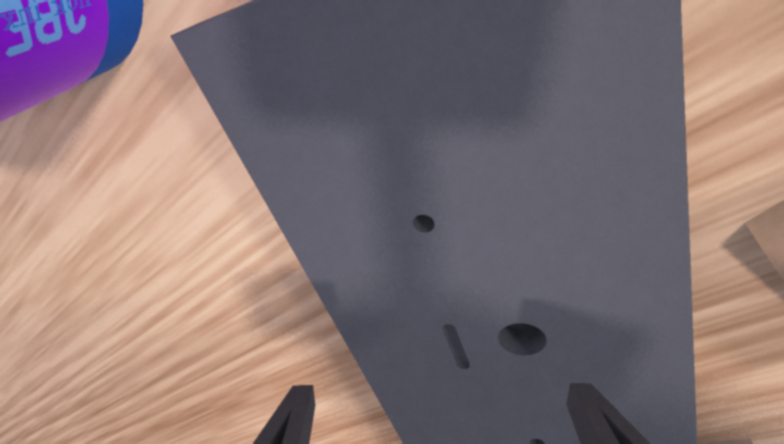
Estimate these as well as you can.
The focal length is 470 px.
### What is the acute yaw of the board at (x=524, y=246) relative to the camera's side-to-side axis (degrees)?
70°.

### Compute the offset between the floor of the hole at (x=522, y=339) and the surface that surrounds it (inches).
0.5 in.

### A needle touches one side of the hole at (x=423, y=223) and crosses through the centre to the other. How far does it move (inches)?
0.3 in.

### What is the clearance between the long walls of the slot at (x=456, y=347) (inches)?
0.2 in.

